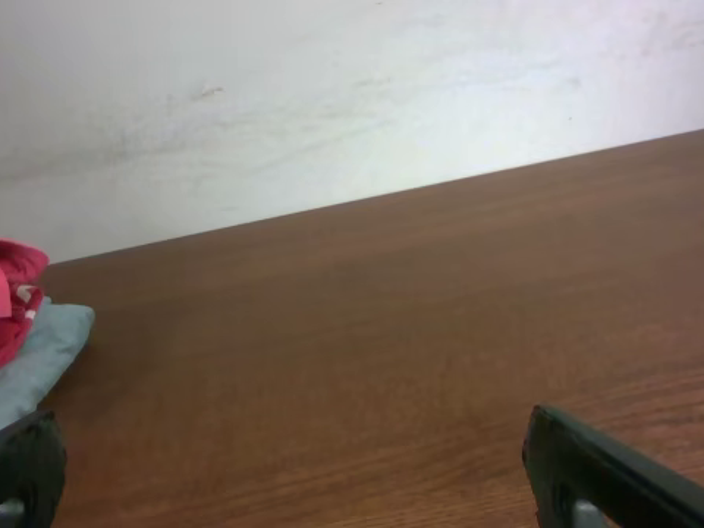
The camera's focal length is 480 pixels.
Tell me the sideways distance I'd have to cover to line up with the pale grey-blue garment seen at (18, 386).
A. left: 21 centimetres
B. right: 21 centimetres
A.
how far is the pale grey-blue garment seen at (18, 386) in front of gripper along the direction its pointing
A. 21 centimetres
B. 10 centimetres
A.
